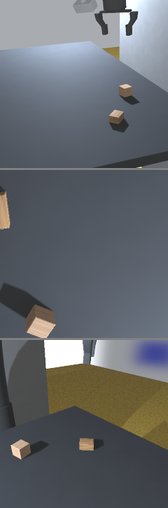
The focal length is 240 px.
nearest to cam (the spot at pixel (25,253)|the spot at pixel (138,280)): The spot at pixel (25,253).
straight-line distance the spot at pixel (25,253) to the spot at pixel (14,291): 0.071 metres.
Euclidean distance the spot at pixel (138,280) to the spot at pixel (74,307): 0.106 metres.
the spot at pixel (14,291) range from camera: 0.379 metres.
